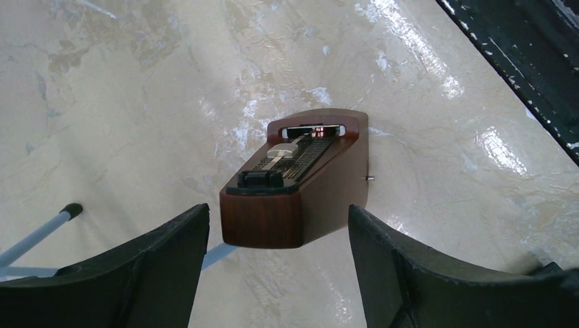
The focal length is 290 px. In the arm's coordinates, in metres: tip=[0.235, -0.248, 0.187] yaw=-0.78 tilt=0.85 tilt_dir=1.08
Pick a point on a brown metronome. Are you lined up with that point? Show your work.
Brown metronome: pixel (288, 195)
Going straight down, the gripper lands at: (278, 214)
Gap right in the image: about 0.012 m
Gap up in the image: about 0.013 m
Image right, in the arm's axes = (cos(yaw), sin(yaw)) = (cos(-0.78), sin(-0.78)) = (0.711, -0.703)
Image up, in the arm's axes = (-sin(yaw), cos(yaw)) = (0.703, 0.711)
Move = gap right * image right + gap up * image up = 0.012 * (0.711, -0.703) + 0.013 * (0.703, 0.711) = (0.018, 0.001) m
New position = tip + move = (0.235, -0.248) + (0.018, 0.001) = (0.253, -0.247) m
Distance to move = sqrt(0.018^2 + 0.001^2) = 0.018 m
Lined up (within 0.02 m)? 0.018 < 0.02, so yes
